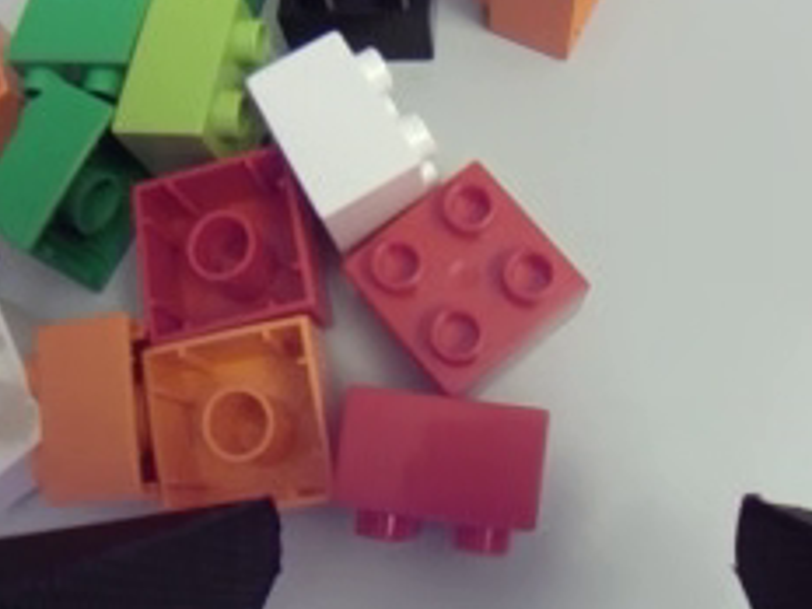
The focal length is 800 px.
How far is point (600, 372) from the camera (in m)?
0.155
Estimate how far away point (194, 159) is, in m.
0.141
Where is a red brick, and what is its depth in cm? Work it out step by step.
Location: (446, 467)
Opposite edges: (334, 456), (539, 484)
Size in the image = √((539 - 334)² + (484 - 456)²) = 207 px
Real size ≈ 3.2 cm
Depth = focal length · real size / size in the image = 800 · 3.2 / 207 = 12.4 cm
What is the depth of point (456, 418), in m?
0.121
